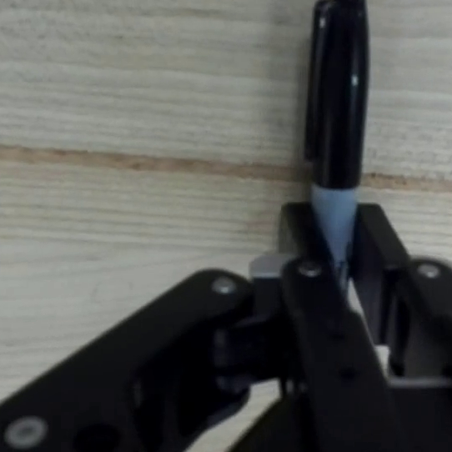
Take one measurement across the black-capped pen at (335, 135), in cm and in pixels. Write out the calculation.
True span ≈ 1.5 cm
Opposite edges: (305, 133), (363, 137)
Apparent span = √((363 - 305)² + (137 - 133)²) = 58 px
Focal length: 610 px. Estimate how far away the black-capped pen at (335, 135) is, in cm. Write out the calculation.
Distance = focal length × true span / apparent span = 610 × 1.5 / 58 = 15.8 cm
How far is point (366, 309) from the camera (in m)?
0.153
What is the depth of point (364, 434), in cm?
7.5
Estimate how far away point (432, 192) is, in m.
0.177
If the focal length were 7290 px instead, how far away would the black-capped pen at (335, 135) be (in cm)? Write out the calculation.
Distance = focal length × true span / apparent span = 7290 × 1.5 / 58 = 188.5 cm
